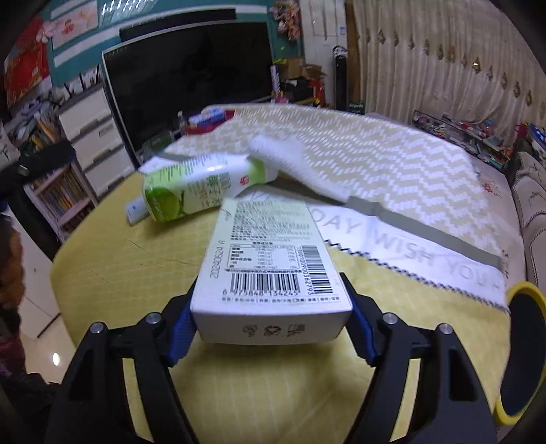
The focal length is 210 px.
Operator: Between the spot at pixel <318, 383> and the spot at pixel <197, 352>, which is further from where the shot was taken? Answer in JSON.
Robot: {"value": "spot at pixel <197, 352>"}
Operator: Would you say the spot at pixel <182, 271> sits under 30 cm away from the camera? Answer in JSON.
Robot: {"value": true}
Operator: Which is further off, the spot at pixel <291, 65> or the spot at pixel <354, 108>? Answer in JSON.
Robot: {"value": "spot at pixel <354, 108>"}
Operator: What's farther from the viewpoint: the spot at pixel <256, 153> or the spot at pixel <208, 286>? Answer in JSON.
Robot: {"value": "spot at pixel <256, 153>"}
